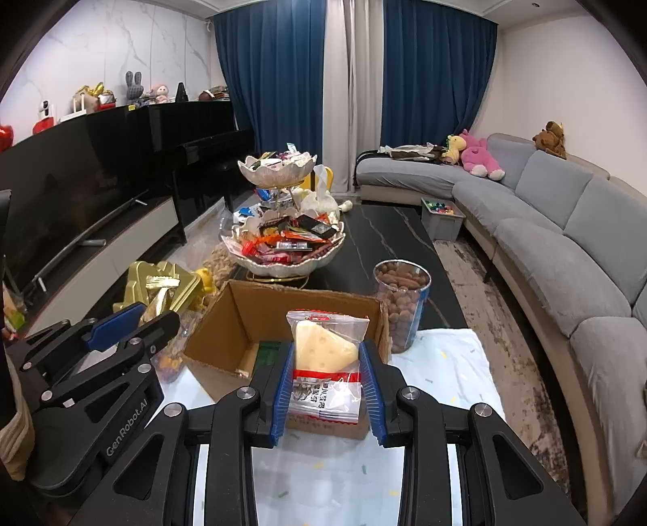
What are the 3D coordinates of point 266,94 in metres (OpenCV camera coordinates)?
(-0.615, -1.873, 1.978)

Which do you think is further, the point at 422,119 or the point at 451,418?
the point at 422,119

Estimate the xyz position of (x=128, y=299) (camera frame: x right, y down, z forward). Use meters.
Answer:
(-0.330, 0.035, 0.316)

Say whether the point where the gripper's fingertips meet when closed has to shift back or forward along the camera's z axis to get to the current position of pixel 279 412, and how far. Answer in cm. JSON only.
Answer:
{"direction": "back", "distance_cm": 5.7}

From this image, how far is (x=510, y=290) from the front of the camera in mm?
1161

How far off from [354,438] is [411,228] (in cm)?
75.3

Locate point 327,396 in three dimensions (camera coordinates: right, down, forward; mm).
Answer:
(0, 52, 103)

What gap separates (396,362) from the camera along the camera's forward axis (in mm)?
413

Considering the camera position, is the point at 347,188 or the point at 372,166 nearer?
the point at 372,166

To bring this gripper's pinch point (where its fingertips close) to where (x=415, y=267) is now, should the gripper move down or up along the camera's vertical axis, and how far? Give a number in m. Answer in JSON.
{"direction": "up", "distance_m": 0.056}

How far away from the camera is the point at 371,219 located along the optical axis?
91.3cm

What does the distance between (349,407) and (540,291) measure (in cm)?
98.0

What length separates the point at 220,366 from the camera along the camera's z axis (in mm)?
339

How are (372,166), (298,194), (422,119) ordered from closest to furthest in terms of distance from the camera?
(298,194) < (372,166) < (422,119)

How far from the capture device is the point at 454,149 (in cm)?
197.0

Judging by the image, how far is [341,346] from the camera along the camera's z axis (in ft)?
0.383

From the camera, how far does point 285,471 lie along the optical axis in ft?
0.864

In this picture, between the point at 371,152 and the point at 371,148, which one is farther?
the point at 371,148

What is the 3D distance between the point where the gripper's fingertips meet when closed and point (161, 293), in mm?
126

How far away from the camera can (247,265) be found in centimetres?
50.0

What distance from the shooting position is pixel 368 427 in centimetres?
25.9

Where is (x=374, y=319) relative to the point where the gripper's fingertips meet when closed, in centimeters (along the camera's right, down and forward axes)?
(6.5, 2.0, 21.4)

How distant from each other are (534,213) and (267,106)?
251.9 cm

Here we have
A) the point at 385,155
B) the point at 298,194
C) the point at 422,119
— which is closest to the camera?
the point at 298,194

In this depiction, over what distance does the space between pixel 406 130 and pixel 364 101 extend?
0.519 metres

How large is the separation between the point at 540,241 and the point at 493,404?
86.2 cm

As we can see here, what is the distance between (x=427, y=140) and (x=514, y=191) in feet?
3.609
